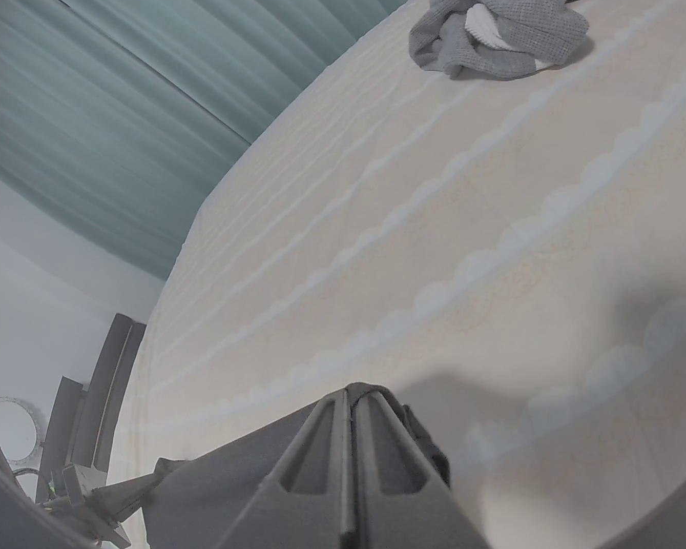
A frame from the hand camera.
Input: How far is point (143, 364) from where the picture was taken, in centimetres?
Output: 59.8cm
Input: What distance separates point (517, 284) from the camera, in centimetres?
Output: 11.2cm
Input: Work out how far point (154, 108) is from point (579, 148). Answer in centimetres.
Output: 175.6cm
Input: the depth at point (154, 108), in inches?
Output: 43.7in
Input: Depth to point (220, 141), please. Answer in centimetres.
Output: 132.7cm
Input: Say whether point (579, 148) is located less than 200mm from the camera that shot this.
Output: Yep
